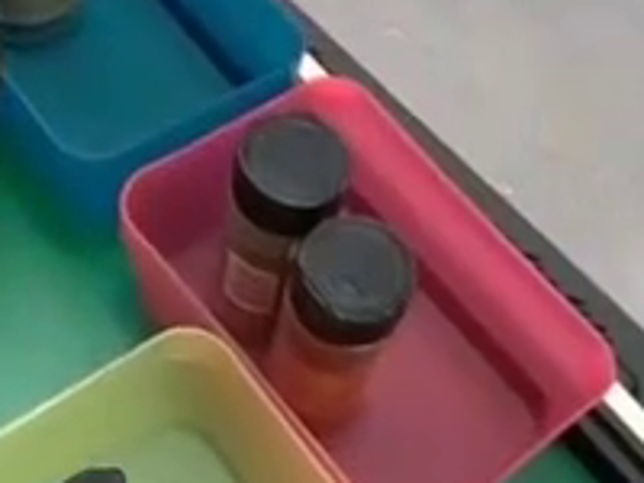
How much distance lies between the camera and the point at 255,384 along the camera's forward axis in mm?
384

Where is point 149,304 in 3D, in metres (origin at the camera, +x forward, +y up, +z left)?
(0.453, -0.028, 0.074)

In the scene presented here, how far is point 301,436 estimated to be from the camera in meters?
0.377

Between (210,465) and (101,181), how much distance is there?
12.8 cm

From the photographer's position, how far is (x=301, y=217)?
0.387 metres

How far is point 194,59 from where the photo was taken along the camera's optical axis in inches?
21.60

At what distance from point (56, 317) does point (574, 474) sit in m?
0.242

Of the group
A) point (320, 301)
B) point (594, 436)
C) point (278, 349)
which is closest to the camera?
point (320, 301)

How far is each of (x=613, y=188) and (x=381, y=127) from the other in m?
1.298

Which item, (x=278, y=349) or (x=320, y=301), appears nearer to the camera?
(x=320, y=301)

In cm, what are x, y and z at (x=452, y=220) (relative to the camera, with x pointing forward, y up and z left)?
(46.1, 0.8, -5.8)

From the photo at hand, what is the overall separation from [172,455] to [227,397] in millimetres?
45

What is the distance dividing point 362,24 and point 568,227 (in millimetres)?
491

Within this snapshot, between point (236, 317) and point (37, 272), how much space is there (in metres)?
0.093

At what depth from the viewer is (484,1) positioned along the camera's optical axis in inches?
73.78

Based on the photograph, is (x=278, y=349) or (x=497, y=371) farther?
(x=497, y=371)

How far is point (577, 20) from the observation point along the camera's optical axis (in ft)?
6.205

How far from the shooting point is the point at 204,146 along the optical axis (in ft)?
1.466

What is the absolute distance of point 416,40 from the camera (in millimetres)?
1793

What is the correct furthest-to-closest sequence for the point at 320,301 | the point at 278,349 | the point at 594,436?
the point at 594,436
the point at 278,349
the point at 320,301

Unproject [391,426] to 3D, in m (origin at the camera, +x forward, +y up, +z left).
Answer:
(0.457, -0.082, -0.031)

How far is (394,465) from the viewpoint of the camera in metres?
0.446

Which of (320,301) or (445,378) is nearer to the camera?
(320,301)
